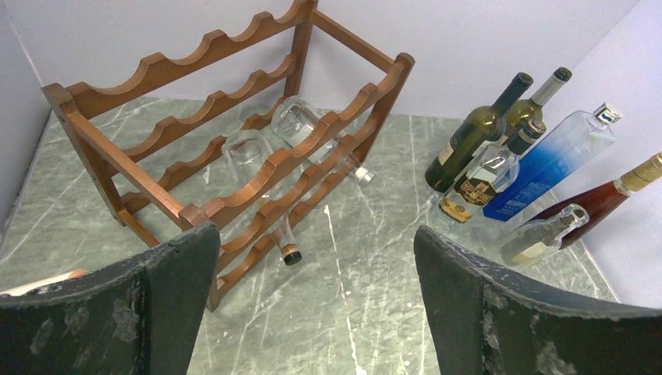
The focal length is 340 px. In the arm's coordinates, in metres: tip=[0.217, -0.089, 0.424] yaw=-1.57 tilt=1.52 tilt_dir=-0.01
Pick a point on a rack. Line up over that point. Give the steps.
Rack: pixel (79, 101)
Going straight down, the gripper lands at: (250, 370)
Offset right in the picture ~ -0.233 m
Offset up in the picture ~ 0.211 m
Picture right, in the arm's axes = (cos(yaw), sin(yaw)) = (cos(-1.57), sin(-1.57)) = (0.001, -1.000)
Picture up, in the arm's axes = (-sin(yaw), cos(yaw)) = (1.000, 0.001)
Move = offset right * picture right + offset up * picture up = -0.233 * (0.001, -1.000) + 0.211 * (1.000, 0.001) = (0.211, 0.233) m
New position = tip + move = (0.217, -0.089) + (0.211, 0.233) = (0.428, 0.144) m
Distance to move = sqrt(0.211**2 + 0.233**2) = 0.314 m
Lined up already (within 0.02 m)? 0.314 >= 0.02, so no
